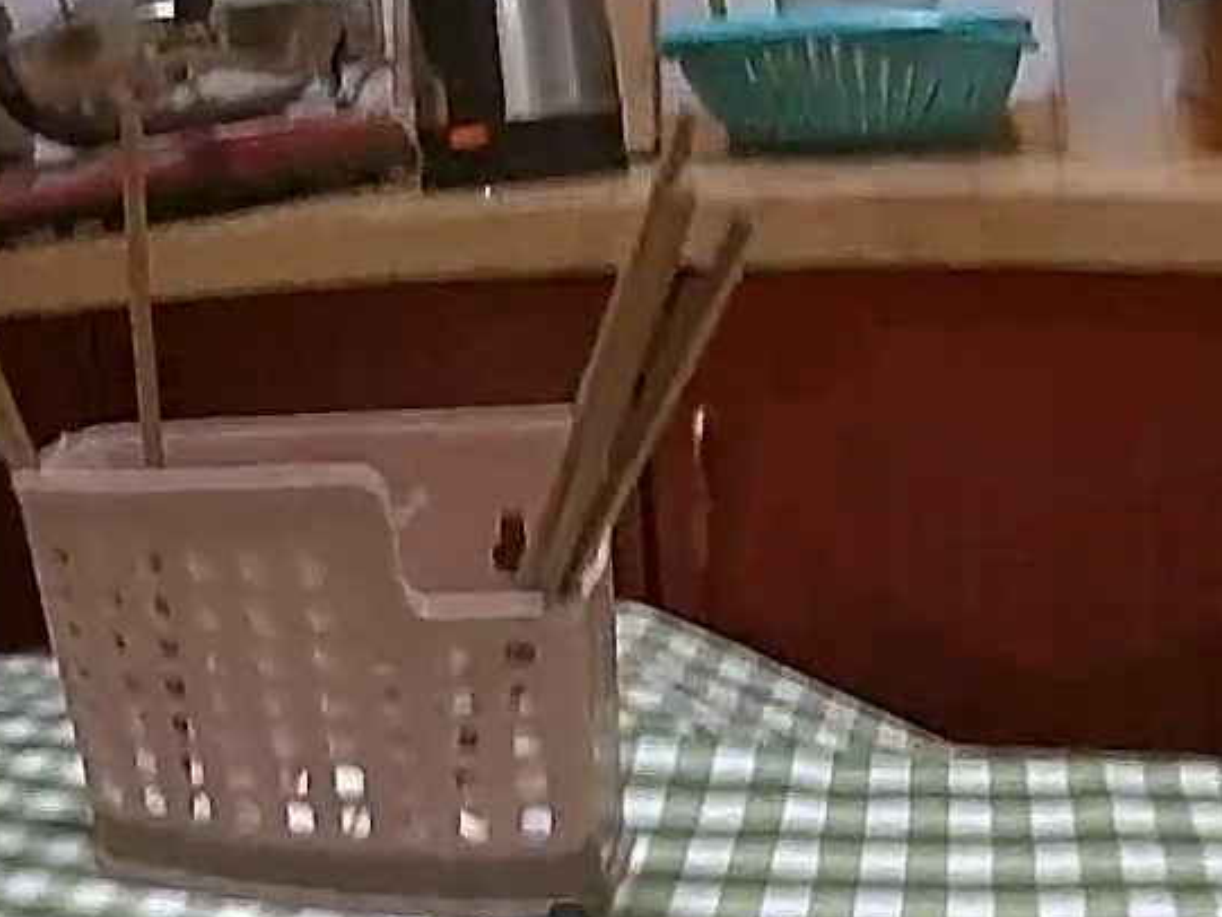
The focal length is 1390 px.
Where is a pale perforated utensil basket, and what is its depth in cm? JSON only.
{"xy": [306, 678], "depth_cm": 41.4}
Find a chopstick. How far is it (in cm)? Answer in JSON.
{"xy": [694, 321], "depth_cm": 32.0}
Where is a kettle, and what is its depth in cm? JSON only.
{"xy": [504, 77], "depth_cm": 87.9}
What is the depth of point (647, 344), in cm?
32.6
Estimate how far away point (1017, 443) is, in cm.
69.7
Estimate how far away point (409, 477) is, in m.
0.445
